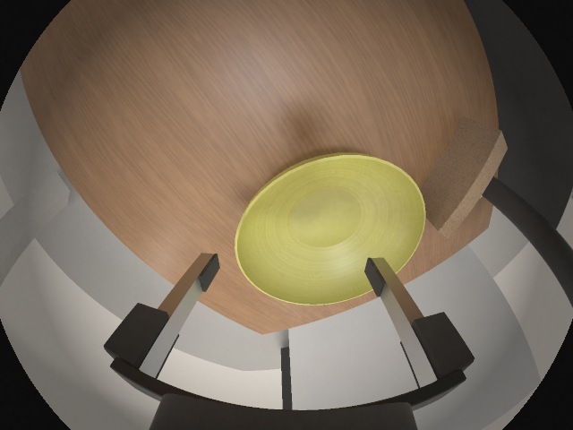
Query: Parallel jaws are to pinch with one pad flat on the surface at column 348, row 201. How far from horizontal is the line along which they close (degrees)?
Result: 90
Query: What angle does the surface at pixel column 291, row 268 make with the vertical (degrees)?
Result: 51
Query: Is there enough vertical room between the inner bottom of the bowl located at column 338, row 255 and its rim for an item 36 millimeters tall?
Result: Yep
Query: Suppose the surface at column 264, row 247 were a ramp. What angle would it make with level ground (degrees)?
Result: 40
